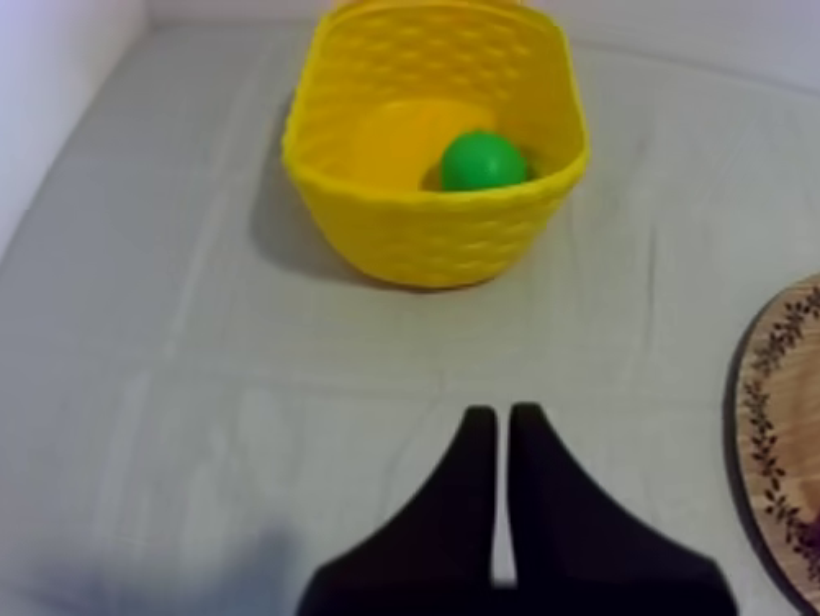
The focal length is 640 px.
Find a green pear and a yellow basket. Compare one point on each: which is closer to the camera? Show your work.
Green pear: at (485, 161), depth: about 44.1 cm
Yellow basket: at (434, 230), depth: about 37.9 cm
Depths: 37.9 < 44.1
Closer: yellow basket
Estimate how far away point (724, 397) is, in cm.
43.6
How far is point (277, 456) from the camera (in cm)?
38.8
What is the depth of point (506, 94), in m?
0.52
